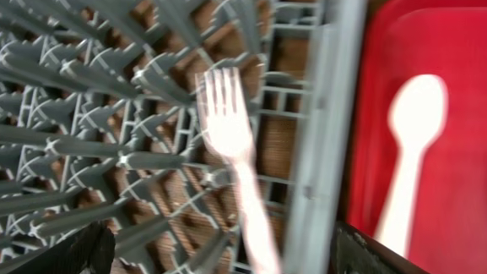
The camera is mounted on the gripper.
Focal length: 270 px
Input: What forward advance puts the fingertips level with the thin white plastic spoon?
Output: The fingertips would come level with the thin white plastic spoon after a forward move of 117 millimetres.
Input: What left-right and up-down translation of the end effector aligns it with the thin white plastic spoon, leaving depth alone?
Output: In the plane at right angles to the fingers, the tool must move to align with the thin white plastic spoon by 144 millimetres to the right and 2 millimetres up.
